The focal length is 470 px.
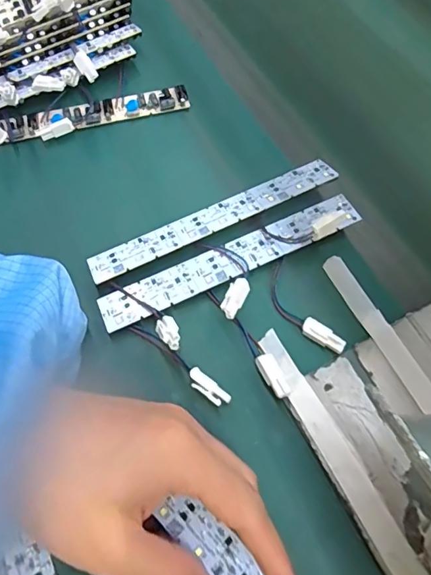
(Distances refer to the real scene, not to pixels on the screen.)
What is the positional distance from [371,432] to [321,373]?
0.040 m

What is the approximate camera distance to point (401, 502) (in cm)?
30.4

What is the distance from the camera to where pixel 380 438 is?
0.314 meters

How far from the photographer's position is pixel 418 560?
296 millimetres

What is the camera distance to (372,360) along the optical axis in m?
0.325

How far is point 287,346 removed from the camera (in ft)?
1.073

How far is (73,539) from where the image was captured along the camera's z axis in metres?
0.232

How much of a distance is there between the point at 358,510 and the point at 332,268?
138mm

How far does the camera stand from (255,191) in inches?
13.68

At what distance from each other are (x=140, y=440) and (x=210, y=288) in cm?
11.6

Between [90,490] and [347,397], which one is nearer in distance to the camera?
[90,490]

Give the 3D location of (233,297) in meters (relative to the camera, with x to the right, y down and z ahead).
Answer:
(0.009, 0.001, 0.301)

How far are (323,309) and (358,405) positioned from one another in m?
0.058

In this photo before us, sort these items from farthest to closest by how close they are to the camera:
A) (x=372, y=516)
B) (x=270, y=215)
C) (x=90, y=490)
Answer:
(x=270, y=215) → (x=372, y=516) → (x=90, y=490)

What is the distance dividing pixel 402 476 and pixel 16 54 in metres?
0.414

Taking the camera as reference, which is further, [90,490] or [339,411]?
[339,411]

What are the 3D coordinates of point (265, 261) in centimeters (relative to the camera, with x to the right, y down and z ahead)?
(3.3, -2.3, 33.3)

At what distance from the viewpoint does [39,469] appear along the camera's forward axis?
227 mm

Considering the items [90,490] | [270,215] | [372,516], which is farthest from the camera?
[270,215]

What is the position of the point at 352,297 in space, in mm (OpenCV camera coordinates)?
(90, 0, 339)

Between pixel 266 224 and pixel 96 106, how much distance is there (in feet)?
0.563

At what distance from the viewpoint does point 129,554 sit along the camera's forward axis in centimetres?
24.2

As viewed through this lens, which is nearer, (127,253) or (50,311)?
(50,311)
